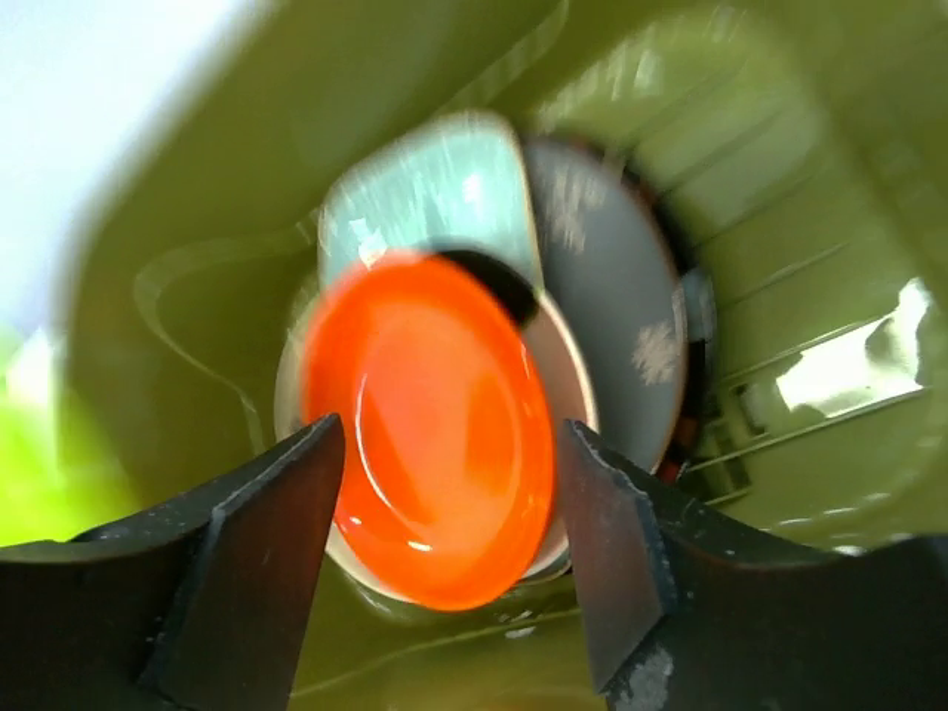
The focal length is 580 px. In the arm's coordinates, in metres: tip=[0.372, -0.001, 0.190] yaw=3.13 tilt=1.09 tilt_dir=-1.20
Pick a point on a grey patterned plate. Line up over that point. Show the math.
Grey patterned plate: pixel (615, 296)
Spot straight below the gripper: (617, 422)
Error right in the picture: about 0.001 m
Error up in the picture: about 0.053 m
Picture right, in the arm's axes = (cos(yaw), sin(yaw)) = (cos(3.13), sin(3.13)) = (-1.000, 0.012)
Picture up, in the arm's axes = (-sin(yaw), cos(yaw)) = (-0.012, -1.000)
Move = error right * picture right + error up * picture up = 0.001 * (-1.000, 0.012) + 0.053 * (-0.012, -1.000) = (-0.002, -0.053) m
New position = tip + move = (0.372, -0.001) + (-0.002, -0.053) = (0.370, -0.054) m
Length of the move = sqrt((-0.002)^2 + (-0.053)^2) = 0.053 m
Lined up to begin with (within 0.02 m)? 0.053 >= 0.02, so no
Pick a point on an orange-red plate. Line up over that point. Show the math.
Orange-red plate: pixel (430, 445)
Spot straight below the gripper: (617, 422)
Error right in the picture: about -0.077 m
Error up in the picture: about -0.012 m
Picture right, in the arm's axes = (cos(yaw), sin(yaw)) = (cos(3.13), sin(3.13)) = (-1.000, 0.012)
Picture up, in the arm's axes = (-sin(yaw), cos(yaw)) = (-0.012, -1.000)
Move = error right * picture right + error up * picture up = -0.077 * (-1.000, 0.012) + (-0.012) * (-0.012, -1.000) = (0.077, 0.011) m
New position = tip + move = (0.372, -0.001) + (0.077, 0.011) = (0.449, 0.010) m
Length of the move = sqrt(0.077^2 + 0.011^2) = 0.078 m
Lined up to begin with (within 0.02 m)? 0.078 >= 0.02, so no
